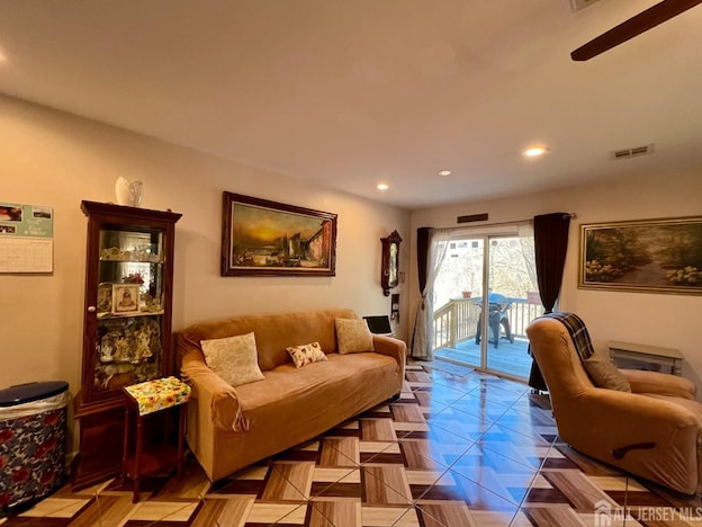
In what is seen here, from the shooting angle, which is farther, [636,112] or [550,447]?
[550,447]

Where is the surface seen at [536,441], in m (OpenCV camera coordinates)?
(1.61, 1.55, 2.44)

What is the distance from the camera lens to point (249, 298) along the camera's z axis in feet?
9.91

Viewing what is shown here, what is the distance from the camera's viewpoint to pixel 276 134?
2262 mm

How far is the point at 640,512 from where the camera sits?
172 cm

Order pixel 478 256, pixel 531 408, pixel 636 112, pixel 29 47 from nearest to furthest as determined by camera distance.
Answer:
pixel 29 47
pixel 636 112
pixel 531 408
pixel 478 256

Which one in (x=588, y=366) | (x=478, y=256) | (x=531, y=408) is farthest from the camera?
(x=478, y=256)

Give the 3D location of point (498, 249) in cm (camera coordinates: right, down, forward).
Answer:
(214, -20, 408)

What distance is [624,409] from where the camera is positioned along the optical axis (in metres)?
2.00

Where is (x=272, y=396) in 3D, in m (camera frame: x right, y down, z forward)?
(-0.58, 1.00, 2.12)

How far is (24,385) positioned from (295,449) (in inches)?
73.0

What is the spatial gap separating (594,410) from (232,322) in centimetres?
307

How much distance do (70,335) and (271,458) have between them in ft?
5.63

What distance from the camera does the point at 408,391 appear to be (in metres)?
3.47

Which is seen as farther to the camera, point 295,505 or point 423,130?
point 423,130

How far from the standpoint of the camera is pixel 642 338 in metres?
2.96

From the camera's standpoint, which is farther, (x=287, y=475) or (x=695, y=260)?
(x=695, y=260)

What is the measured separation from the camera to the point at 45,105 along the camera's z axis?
194 centimetres

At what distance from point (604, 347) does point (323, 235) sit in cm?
349

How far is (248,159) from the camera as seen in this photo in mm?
2834

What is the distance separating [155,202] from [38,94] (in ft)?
2.87

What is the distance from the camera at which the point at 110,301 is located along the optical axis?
6.73 ft

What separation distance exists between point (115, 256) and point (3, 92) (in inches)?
45.5
